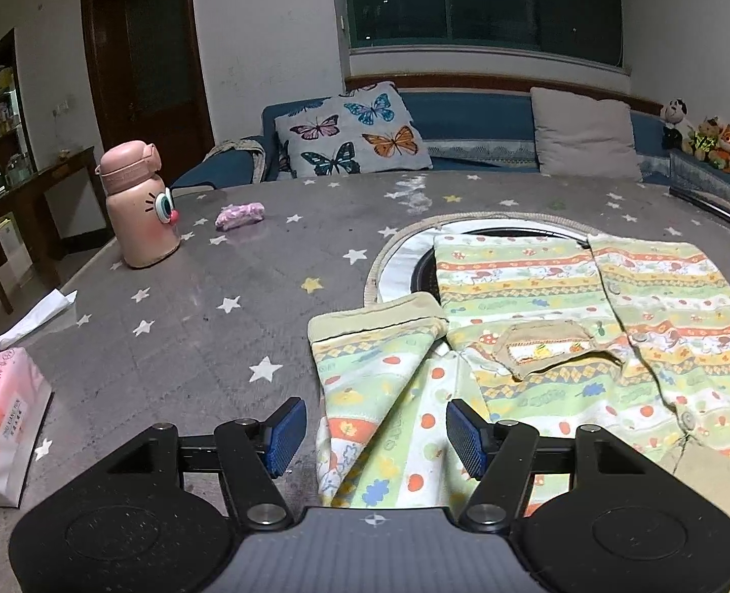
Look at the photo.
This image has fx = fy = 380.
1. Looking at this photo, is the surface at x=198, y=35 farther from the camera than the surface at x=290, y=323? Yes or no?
Yes
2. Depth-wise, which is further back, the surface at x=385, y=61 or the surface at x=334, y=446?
I think the surface at x=385, y=61.
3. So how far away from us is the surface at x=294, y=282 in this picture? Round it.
0.3 m, roughly.
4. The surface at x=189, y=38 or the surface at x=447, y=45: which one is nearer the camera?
The surface at x=189, y=38, it seems.
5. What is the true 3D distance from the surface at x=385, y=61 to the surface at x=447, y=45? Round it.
0.4 m or so.
